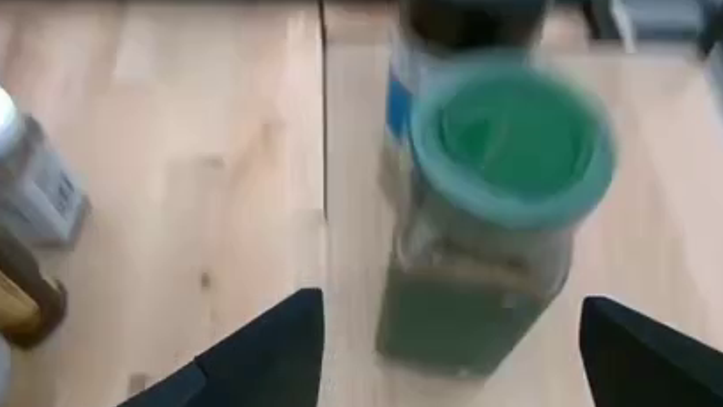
1. Who is nearer to the camera, point [631, 243] or point [193, 59]?
point [631, 243]
2. Who's farther from the camera here, point [349, 333] or point [190, 218]?
point [190, 218]
3. Compute the depth of point [129, 299] in camera coordinates.
36.7 centimeters
4. Is point [214, 266] nearer the camera than point [426, 142] is? Yes or no?
no
5. Now find how far point [631, 243] is from point [129, 299].
29.4 centimeters
6. dist point [349, 333] to point [214, 266]?
19.8 centimeters
